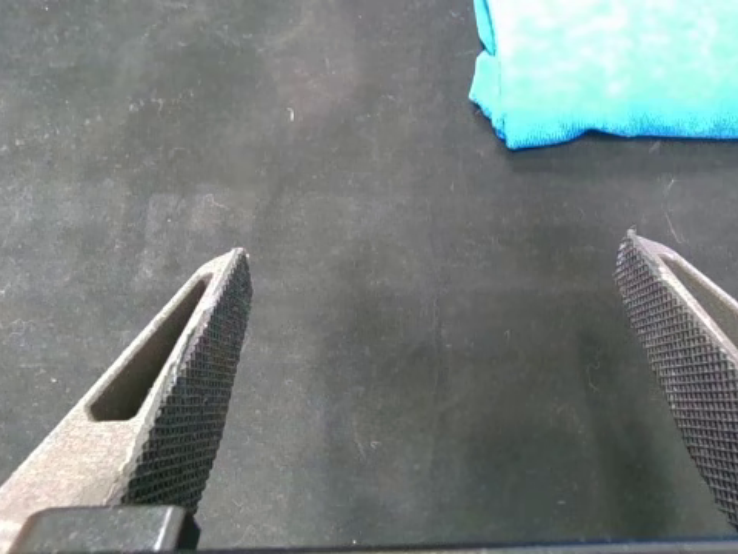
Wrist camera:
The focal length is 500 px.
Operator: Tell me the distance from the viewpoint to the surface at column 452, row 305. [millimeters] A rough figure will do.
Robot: 203 mm.
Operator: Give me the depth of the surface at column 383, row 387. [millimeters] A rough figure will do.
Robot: 194 mm.
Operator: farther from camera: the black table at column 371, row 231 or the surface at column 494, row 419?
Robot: The black table at column 371, row 231.
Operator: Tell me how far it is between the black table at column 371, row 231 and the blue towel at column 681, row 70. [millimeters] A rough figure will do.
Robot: 146 mm.
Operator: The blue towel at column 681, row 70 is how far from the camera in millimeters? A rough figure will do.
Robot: 197 mm.
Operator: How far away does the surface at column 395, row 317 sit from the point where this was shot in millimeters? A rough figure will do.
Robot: 203 mm.
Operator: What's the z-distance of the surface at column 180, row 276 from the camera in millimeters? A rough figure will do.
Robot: 219 mm.
